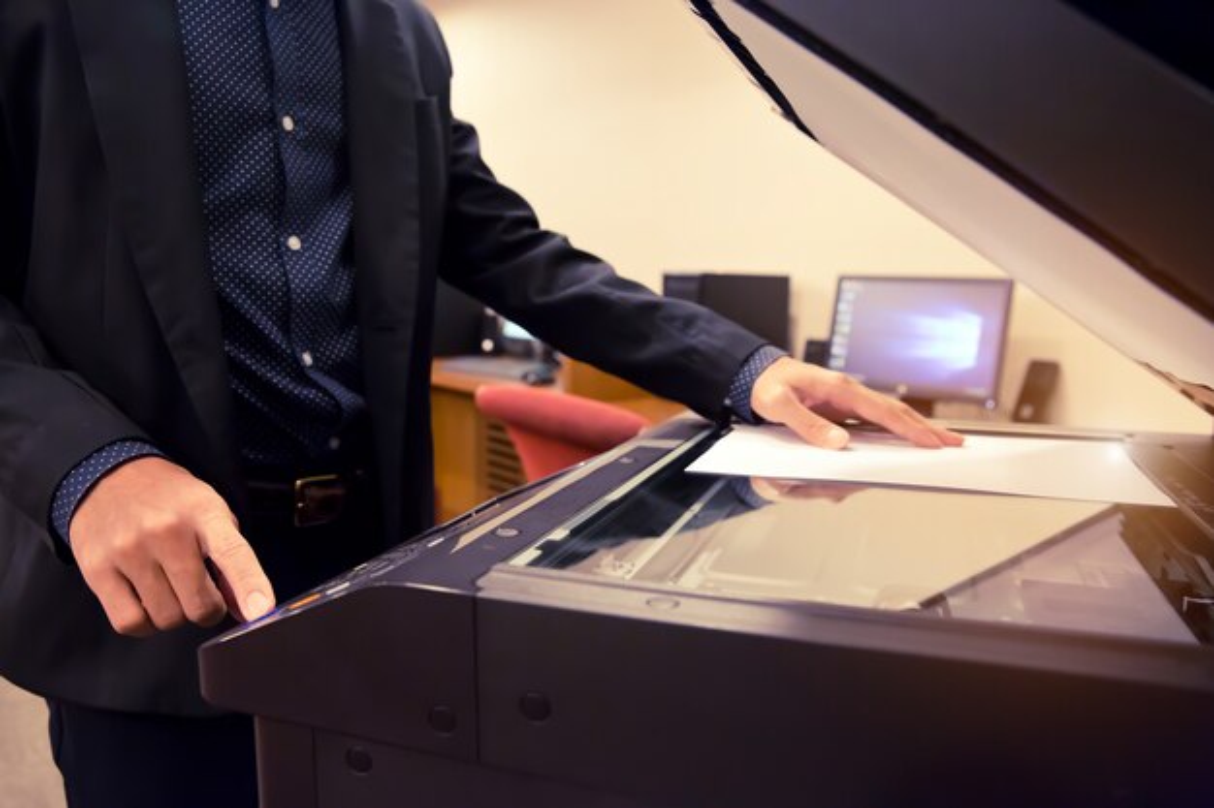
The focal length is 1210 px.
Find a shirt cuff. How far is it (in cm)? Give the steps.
Pixel: (90, 479)
Opposite edges: (51, 518), (140, 440)
Apparent size = √((140 − 51)² + (518 − 440)²) = 118 px
Actual size ≈ 7.3 cm
Depth = focal length × actual size / apparent size = 1210 × 7.3 / 118 = 74.9 cm
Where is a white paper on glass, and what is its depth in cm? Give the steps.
Pixel: (943, 466)
Opposite edges: (699, 458), (1172, 504)
Apparent size = √((1172 − 699)² + (504 − 458)²) = 475 px
Actual size ≈ 33.0 cm
Depth = focal length × actual size / apparent size = 1210 × 33.0 / 475 = 84.1 cm
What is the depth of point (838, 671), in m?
0.62
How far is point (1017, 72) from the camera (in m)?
0.58
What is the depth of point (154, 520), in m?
0.71
